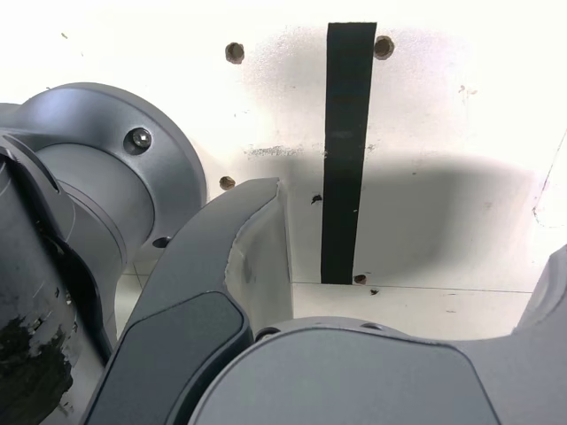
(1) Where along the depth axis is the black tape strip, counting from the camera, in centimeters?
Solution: 17.5 centimeters
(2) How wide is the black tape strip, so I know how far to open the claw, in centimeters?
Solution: 2.0 centimeters
